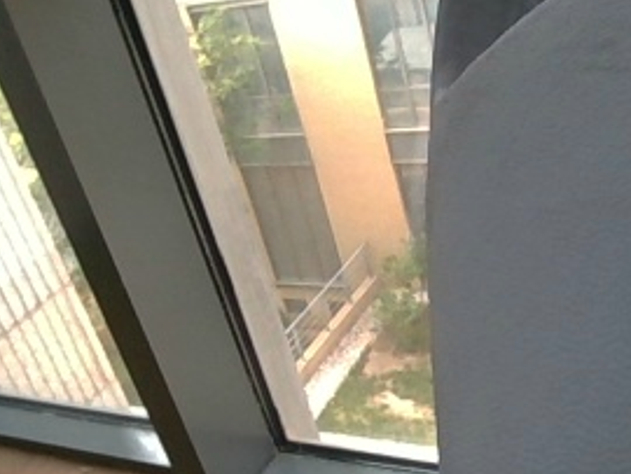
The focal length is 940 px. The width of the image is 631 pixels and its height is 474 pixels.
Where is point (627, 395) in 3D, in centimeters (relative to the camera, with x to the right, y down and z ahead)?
(2.3, 1.2, 6.6)

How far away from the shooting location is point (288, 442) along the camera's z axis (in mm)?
1330

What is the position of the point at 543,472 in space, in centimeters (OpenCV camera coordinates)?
(1.8, 1.8, 7.1)

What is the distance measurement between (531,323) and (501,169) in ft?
0.052

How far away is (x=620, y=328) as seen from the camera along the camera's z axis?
6.7 cm

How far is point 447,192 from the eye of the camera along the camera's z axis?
92 millimetres

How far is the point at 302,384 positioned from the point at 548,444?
4.065 ft

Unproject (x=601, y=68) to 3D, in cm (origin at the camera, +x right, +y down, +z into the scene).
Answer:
(2.3, -1.4, 7.6)

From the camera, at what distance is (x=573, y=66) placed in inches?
3.09

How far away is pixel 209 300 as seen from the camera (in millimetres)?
1198

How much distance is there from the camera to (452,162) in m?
0.093

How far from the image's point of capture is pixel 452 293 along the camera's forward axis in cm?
8.6

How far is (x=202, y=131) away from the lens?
1.112m

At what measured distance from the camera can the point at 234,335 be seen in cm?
124.2
